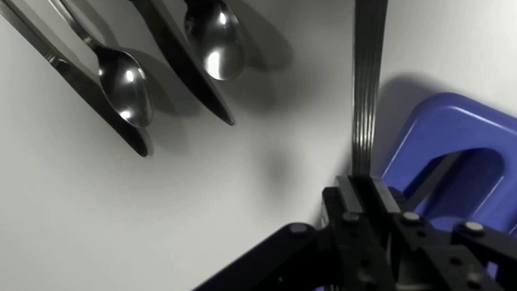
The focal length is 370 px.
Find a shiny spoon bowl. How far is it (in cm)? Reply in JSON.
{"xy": [212, 23], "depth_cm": 24.2}
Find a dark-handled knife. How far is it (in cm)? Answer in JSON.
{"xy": [174, 51], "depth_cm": 26.8}
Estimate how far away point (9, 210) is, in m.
0.369
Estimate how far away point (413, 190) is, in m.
0.284
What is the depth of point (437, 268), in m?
0.092
